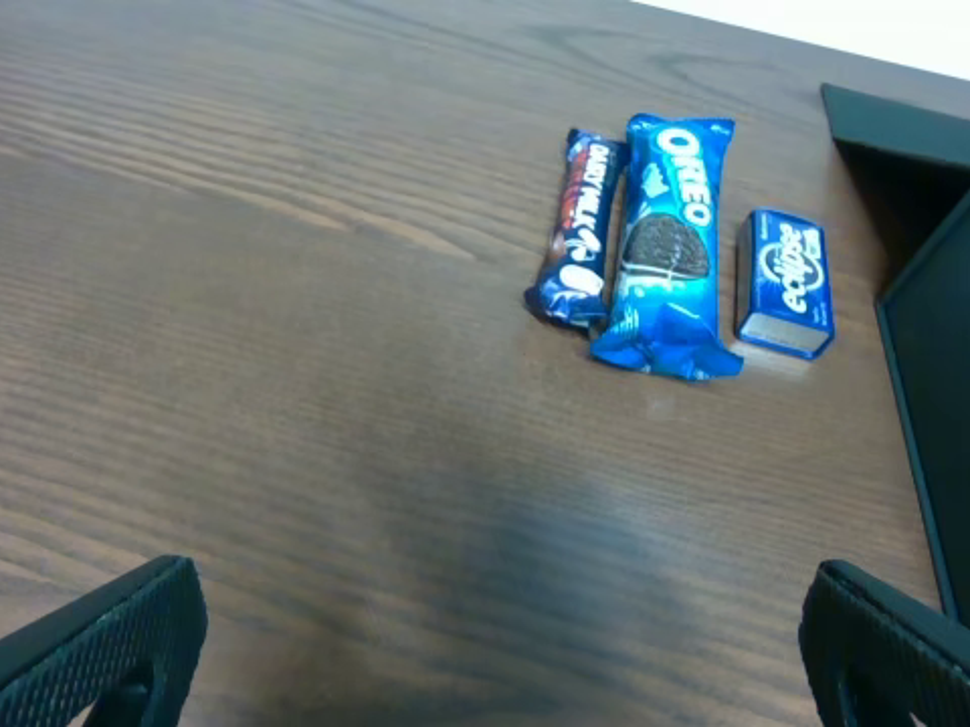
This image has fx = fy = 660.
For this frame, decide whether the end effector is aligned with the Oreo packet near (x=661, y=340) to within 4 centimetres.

no

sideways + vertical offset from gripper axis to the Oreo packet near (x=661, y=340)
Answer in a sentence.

It's 6.5 centimetres to the right and 3.4 centimetres down in the gripper's frame.

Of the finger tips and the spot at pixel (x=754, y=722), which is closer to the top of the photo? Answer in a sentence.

The finger tips are nearer the top of the photo than the spot at pixel (x=754, y=722).

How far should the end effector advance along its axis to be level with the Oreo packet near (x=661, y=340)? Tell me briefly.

About 16.7 centimetres, forward only.

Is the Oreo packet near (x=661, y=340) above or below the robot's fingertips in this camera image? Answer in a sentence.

In the camera image, the Oreo packet near (x=661, y=340) is above the robot's fingertips.

